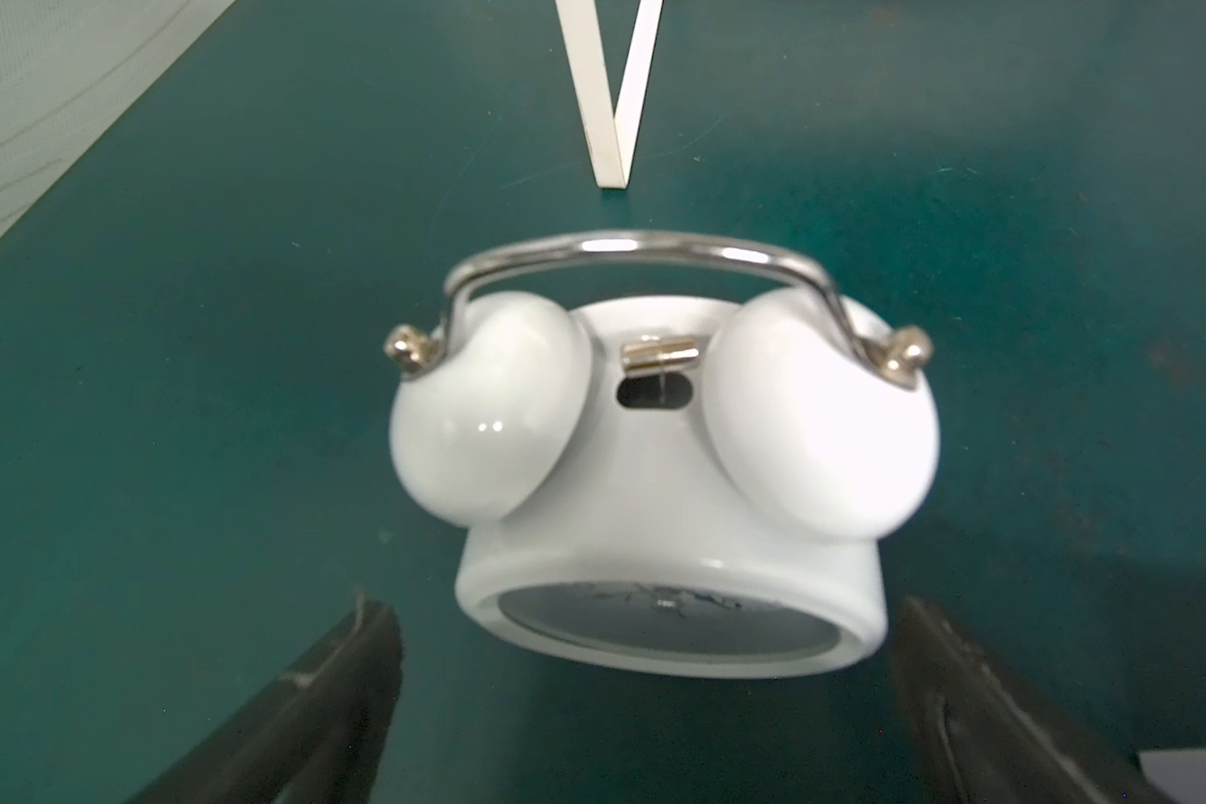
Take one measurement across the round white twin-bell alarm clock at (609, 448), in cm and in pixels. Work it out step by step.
Real span ≈ 8.7 cm
Endpoints: (390, 433), (934, 472)
Span in the image = √((934 − 390)² + (472 − 433)²) = 545 px
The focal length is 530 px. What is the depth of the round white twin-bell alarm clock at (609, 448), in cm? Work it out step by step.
Distance = focal length × real span / span in the image = 530 × 8.7 / 545 = 8.5 cm
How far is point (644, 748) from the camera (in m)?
0.137
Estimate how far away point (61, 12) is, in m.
0.300
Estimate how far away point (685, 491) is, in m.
0.084
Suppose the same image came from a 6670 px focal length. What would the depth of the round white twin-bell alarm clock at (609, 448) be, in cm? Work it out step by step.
Distance = focal length × real span / span in the image = 6670 × 8.7 / 545 = 106.5 cm
